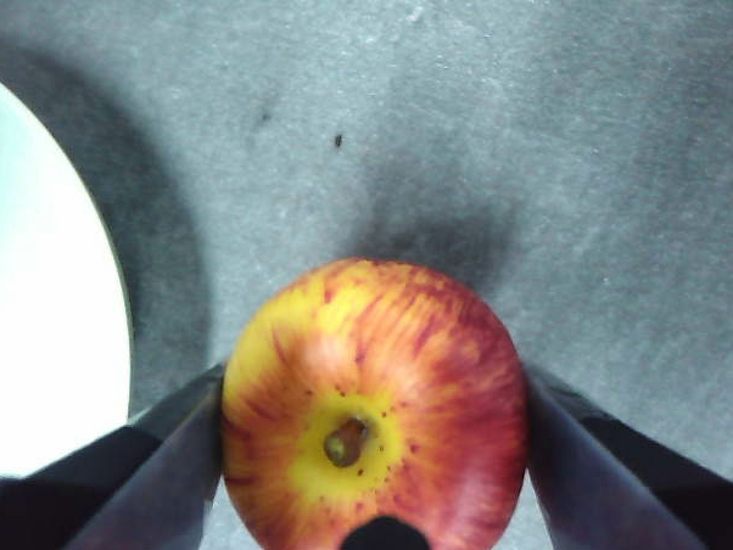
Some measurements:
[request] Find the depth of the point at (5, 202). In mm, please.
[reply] About 177 mm from the camera.
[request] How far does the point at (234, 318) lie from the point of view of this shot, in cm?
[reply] Close to 17.5 cm.
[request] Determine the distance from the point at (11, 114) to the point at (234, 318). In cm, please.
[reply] Around 8.4 cm.
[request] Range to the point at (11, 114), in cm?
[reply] 15.5 cm or so.
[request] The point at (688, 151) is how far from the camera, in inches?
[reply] 6.2 in, roughly.
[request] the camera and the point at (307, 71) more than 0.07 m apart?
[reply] Yes
